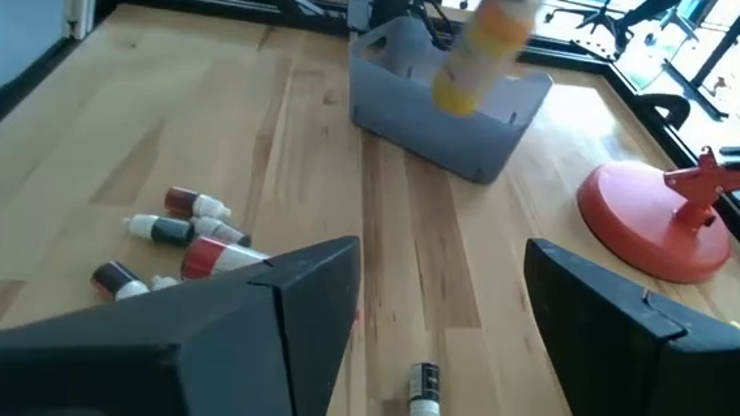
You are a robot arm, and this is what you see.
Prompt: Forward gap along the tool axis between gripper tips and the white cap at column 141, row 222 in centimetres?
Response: About 17.7 centimetres, forward only.

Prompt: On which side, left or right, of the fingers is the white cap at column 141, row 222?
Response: It's left for the white cap at column 141, row 222.

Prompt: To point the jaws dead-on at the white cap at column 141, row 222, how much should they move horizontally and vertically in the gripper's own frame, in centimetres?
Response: Move the gripper 20.3 centimetres left and 7.8 centimetres down.

